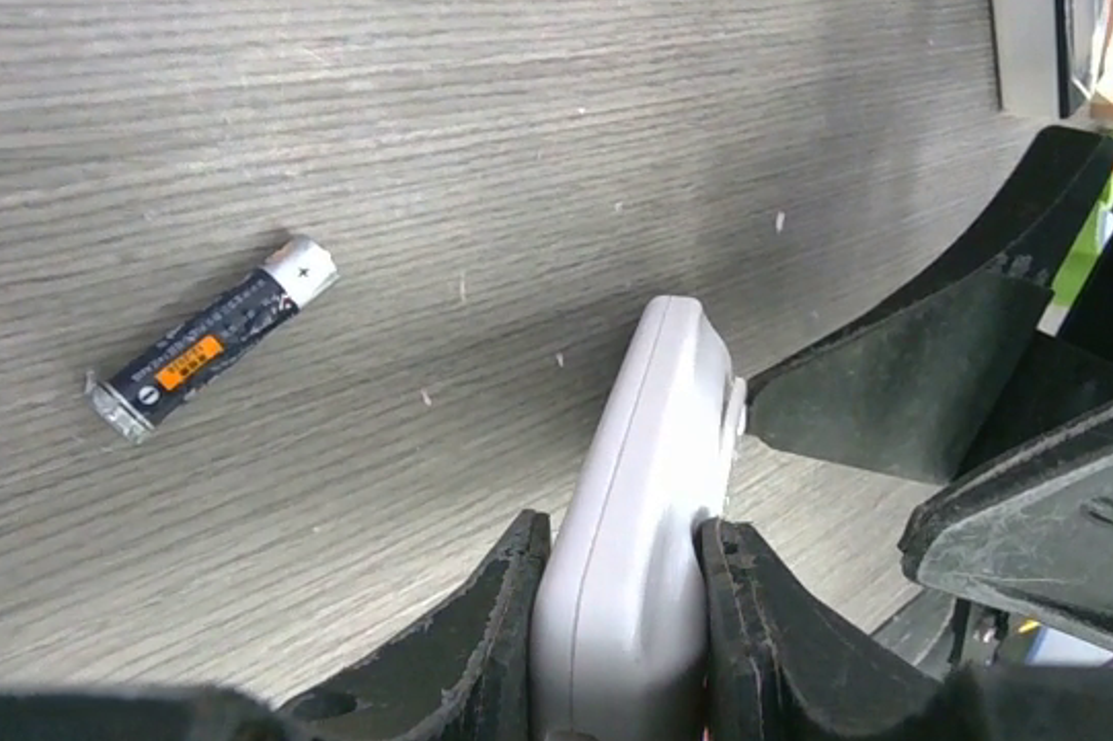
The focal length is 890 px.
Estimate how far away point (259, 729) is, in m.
0.035
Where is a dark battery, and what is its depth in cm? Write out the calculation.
Position in the image: (144, 393)
Opposite edges: (105, 420), (329, 259)
Apparent span = √((329 − 105)² + (420 − 259)²) = 276 px
Physical span ≈ 4.1 cm
Distance = focal length × physical span / apparent span = 890 × 4.1 / 276 = 13.2 cm
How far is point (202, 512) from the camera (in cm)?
15.3
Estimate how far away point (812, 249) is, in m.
0.257
